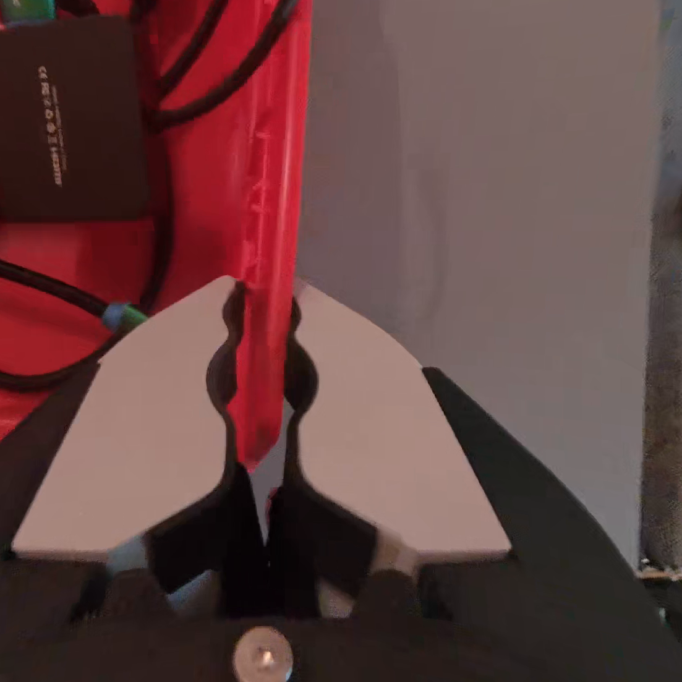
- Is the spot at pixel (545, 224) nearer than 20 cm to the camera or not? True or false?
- False.
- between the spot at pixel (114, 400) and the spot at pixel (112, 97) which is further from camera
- The spot at pixel (112, 97).
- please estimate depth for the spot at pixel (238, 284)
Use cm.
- About 11.8 cm.
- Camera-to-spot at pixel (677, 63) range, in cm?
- About 127.3 cm.
